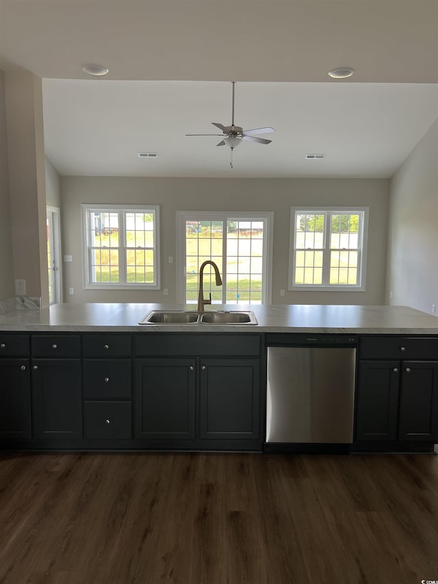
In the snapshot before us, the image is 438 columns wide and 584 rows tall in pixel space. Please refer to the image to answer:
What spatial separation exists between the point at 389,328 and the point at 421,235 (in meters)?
4.32

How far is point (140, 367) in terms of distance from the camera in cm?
275

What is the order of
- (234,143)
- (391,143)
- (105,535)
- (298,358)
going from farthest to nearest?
(391,143) → (234,143) → (298,358) → (105,535)

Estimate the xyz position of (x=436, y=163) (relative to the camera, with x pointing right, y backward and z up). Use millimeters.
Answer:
(3153, -5969, 1857)

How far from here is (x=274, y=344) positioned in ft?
8.93

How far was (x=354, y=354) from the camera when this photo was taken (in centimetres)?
273

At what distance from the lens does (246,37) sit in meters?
2.51

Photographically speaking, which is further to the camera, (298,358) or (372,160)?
(372,160)

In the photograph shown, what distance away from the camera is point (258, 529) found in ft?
6.77

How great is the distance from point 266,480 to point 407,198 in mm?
5891

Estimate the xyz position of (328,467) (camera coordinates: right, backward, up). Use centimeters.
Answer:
(71, -267, -114)

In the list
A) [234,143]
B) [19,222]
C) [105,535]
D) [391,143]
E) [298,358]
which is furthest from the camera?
[391,143]

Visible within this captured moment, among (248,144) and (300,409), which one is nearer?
(300,409)

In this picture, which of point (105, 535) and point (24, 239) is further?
point (24, 239)

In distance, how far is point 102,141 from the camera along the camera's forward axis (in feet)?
21.2

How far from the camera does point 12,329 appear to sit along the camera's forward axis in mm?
2709

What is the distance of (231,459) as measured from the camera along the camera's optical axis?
2.75 m

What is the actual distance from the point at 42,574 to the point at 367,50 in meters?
3.37

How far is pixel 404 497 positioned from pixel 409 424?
0.56m

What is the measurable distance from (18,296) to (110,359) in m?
1.16

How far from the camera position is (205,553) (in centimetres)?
189

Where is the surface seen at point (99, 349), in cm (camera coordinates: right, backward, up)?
(-79, -273, -38)

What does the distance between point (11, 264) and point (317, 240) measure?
19.0 feet
